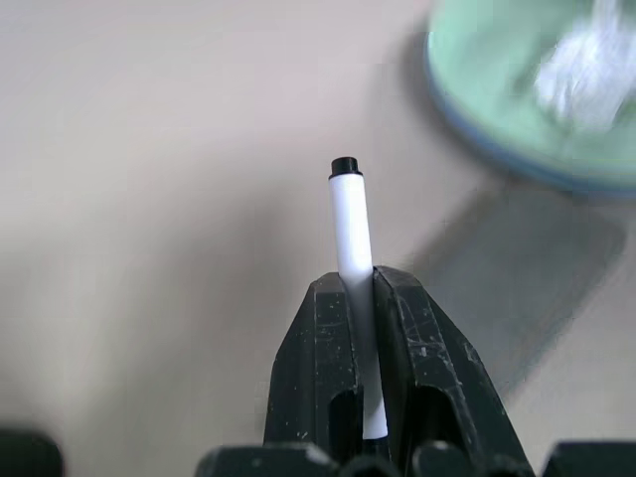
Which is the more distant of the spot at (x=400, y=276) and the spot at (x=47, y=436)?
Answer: the spot at (x=47, y=436)
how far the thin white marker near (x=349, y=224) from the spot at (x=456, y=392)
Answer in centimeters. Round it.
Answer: approx. 5 centimeters
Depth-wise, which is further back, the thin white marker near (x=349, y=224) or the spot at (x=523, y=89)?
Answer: the spot at (x=523, y=89)
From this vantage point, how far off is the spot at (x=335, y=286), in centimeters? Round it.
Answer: approx. 8 centimeters
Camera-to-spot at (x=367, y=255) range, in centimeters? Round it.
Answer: approx. 10 centimeters
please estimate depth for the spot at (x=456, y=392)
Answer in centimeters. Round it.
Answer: approx. 6 centimeters
